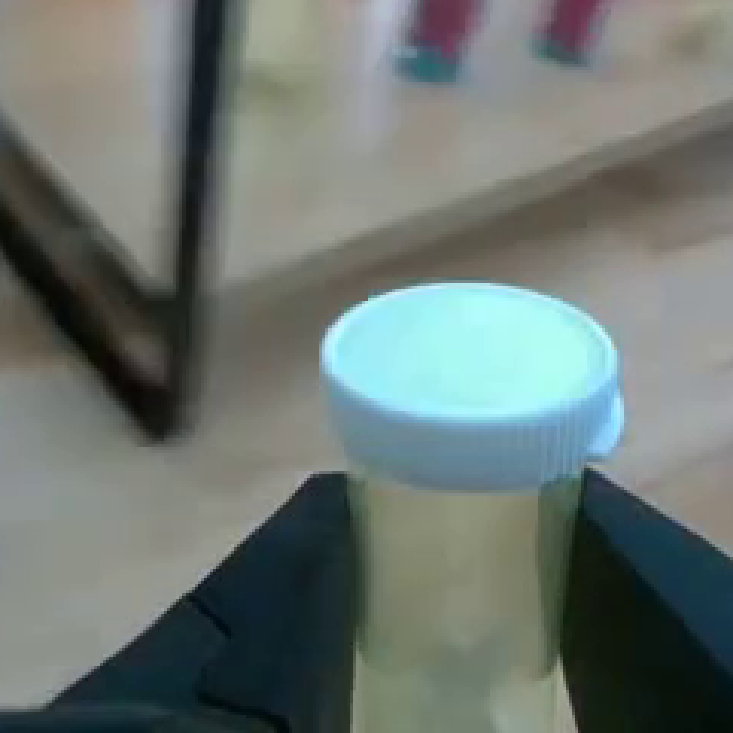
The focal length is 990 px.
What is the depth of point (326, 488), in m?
0.101
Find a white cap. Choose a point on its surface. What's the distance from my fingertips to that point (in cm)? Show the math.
Where the fingertips would meet: at (444, 519), depth ≈ 11.0 cm
White cap: at (469, 366), depth ≈ 8.4 cm
Forward = object depth - fingertip depth = 8.4 - 11.0 = -2.6 cm
Right of the fingertips ≈ 0.0 cm
Down from the fingertips ≈ -1.7 cm
Straight-line distance = sqrt(forward^2 + right^2 + down^2) = sqrt((-2.6)^2 + 0.0^2 + (-1.7)^2) = 3.1 cm
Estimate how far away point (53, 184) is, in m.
0.243
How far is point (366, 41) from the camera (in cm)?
32.8
